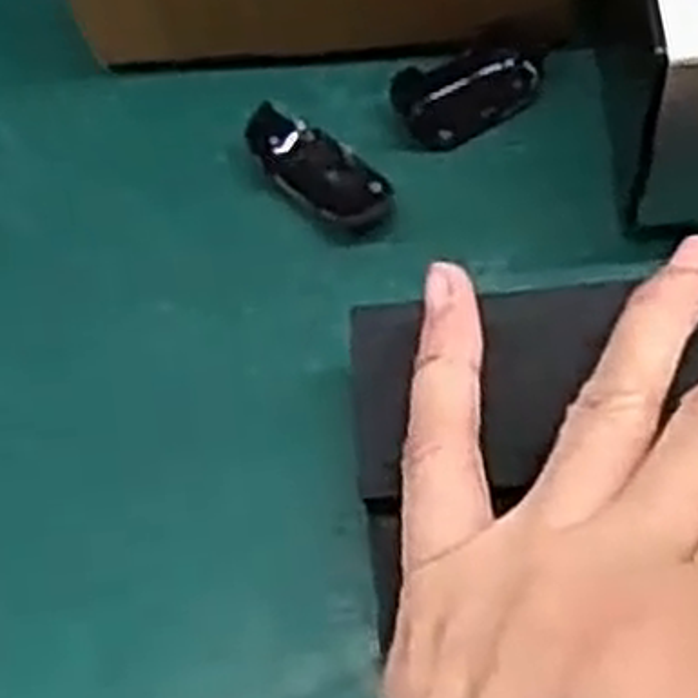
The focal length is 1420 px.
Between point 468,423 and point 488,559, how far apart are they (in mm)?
29

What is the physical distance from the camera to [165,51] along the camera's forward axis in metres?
0.38

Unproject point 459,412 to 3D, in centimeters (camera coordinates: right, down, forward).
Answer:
(2.2, 1.3, 28.6)

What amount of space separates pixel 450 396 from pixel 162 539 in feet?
0.32

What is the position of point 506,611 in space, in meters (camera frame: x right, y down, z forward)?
(0.029, 0.047, 0.261)

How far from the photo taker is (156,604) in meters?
0.34

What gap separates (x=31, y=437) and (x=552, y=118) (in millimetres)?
158

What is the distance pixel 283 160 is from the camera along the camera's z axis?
37.7 cm

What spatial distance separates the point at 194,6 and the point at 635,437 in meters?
0.17

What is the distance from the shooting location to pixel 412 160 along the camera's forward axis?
0.39m

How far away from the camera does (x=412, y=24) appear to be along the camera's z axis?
387 mm

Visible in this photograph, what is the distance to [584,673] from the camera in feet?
0.80

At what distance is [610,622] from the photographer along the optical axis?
249 millimetres

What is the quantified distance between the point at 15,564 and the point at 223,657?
0.182 ft

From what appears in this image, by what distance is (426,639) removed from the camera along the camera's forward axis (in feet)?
0.89

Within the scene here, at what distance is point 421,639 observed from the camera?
0.27m

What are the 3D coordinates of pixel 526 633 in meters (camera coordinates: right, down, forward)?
(0.032, 0.050, 0.255)
